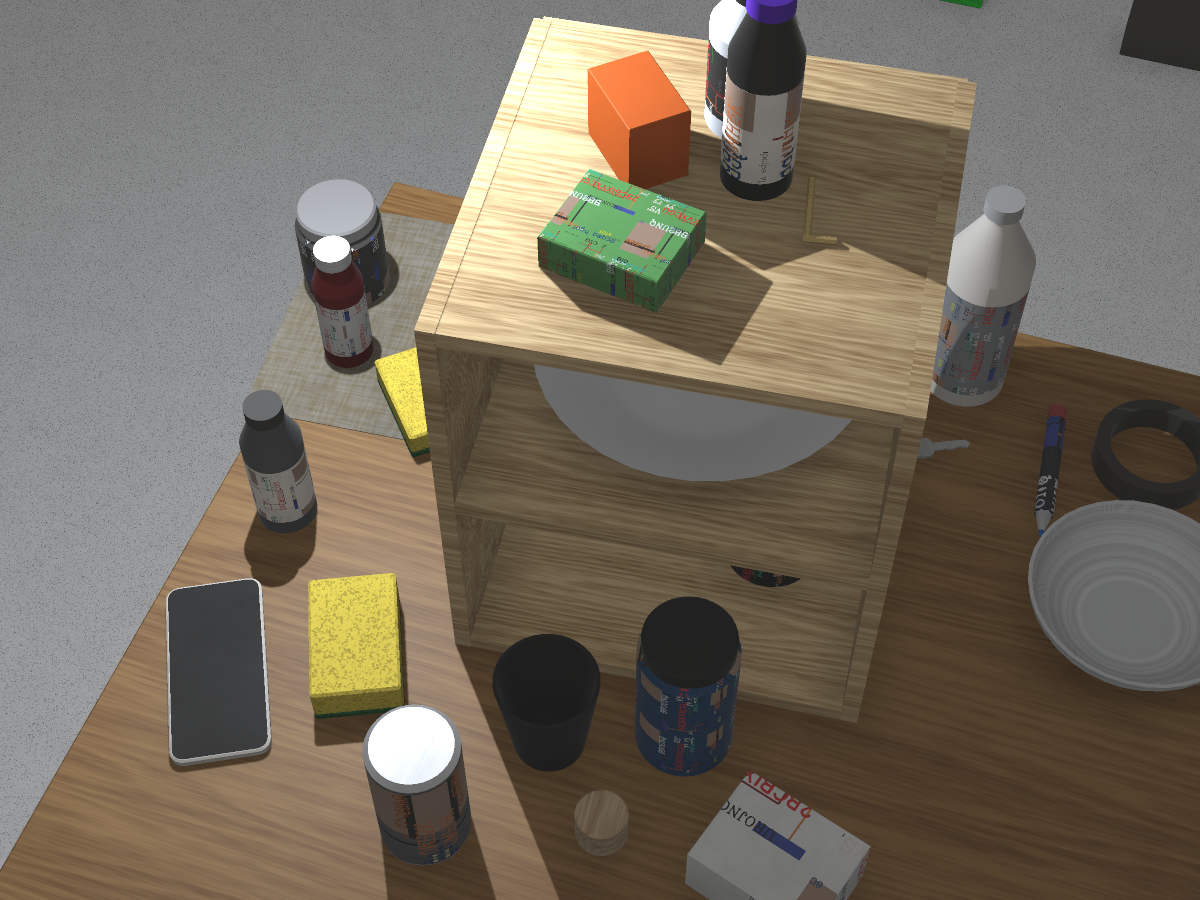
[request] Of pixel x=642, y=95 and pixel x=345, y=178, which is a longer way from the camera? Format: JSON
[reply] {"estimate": "pixel x=345, y=178"}
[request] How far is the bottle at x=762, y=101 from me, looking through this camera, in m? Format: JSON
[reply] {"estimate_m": 1.09}
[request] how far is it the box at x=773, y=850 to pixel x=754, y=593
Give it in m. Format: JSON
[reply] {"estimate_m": 0.23}
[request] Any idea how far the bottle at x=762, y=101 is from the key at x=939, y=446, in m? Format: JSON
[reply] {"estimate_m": 0.49}
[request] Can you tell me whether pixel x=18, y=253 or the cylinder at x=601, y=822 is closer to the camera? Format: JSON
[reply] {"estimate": "cylinder at x=601, y=822"}
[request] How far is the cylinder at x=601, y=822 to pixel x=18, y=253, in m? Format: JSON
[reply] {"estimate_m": 1.60}
